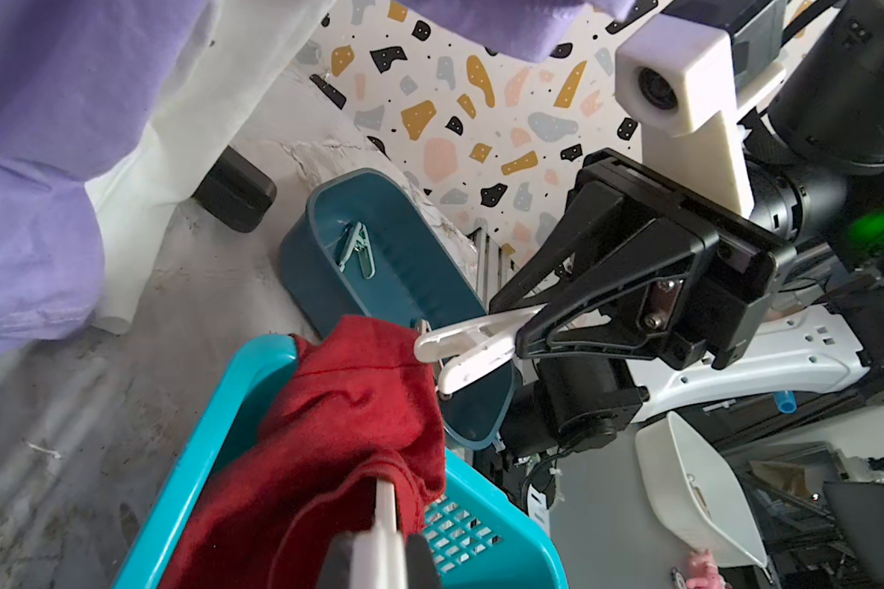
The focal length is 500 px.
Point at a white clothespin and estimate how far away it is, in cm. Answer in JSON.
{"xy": [462, 346], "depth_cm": 21.4}
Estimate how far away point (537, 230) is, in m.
0.763
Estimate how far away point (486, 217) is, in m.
0.760
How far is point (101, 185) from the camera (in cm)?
28.8
